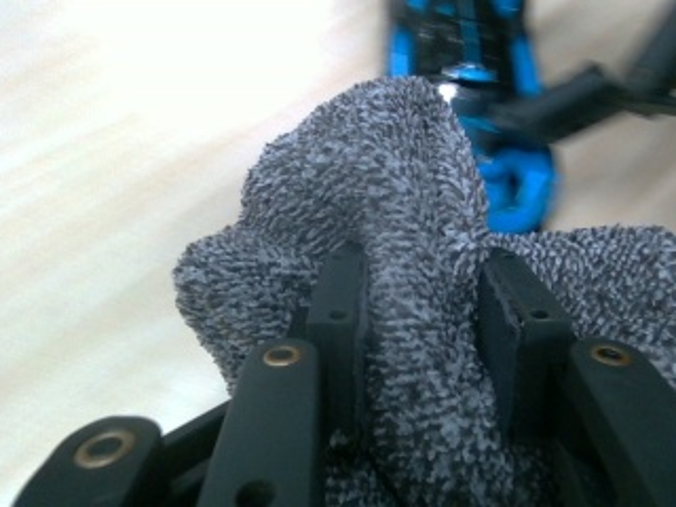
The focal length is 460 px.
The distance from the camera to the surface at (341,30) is 22.8 centimetres.
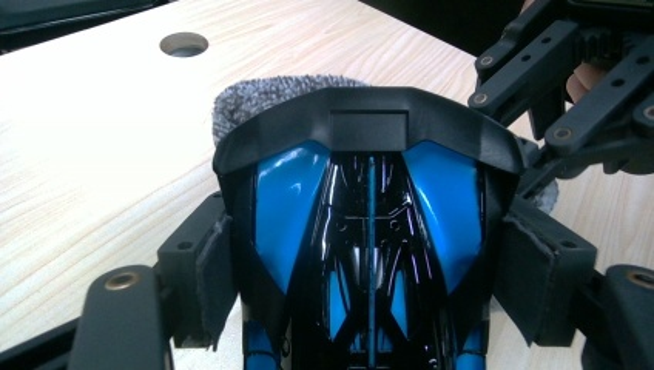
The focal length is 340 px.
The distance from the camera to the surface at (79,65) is 31.8 centimetres.
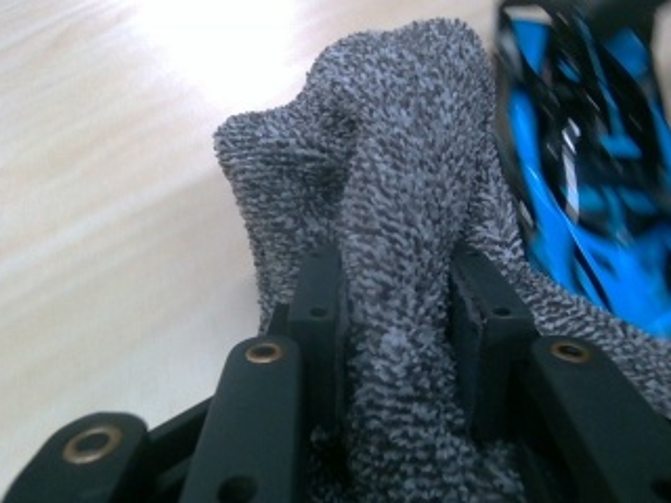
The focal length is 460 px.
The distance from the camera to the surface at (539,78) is 17.3 centimetres.
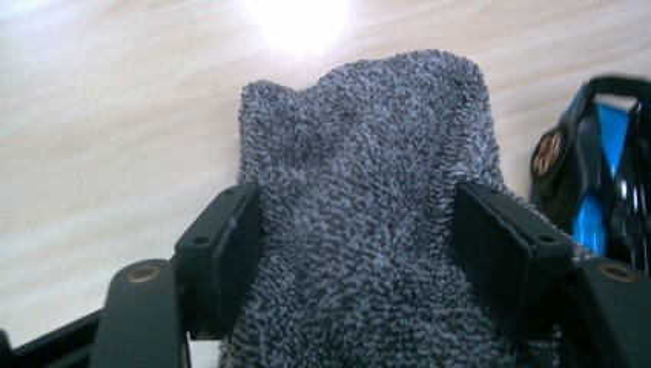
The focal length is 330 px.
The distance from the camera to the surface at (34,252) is 11.6 centimetres.
